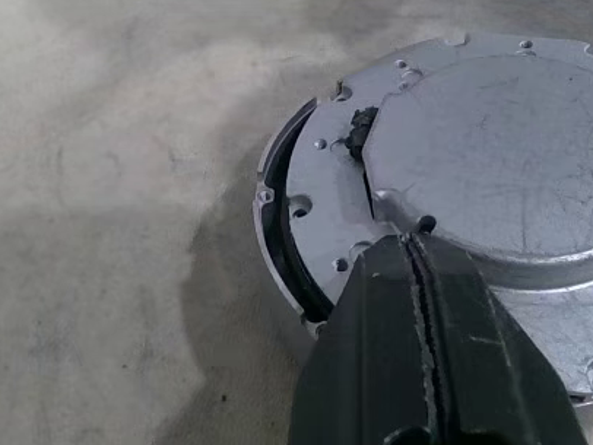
direct distance the lid at (x=552, y=196)–pixel (x=488, y=240) ... 0.016 meters
depth to the lid at (x=552, y=196) ... 0.101 meters
pixel (x=354, y=99) z-depth ... 0.127 meters
pixel (x=149, y=13) vs pixel (x=392, y=98) nearer camera ... pixel (x=392, y=98)
pixel (x=488, y=240) camera range ... 0.096 meters
distance camera to pixel (x=110, y=349) ... 0.133 meters
pixel (x=529, y=329) depth estimate ... 0.093 meters
camera-to-pixel (x=184, y=72) distance ... 0.190 meters
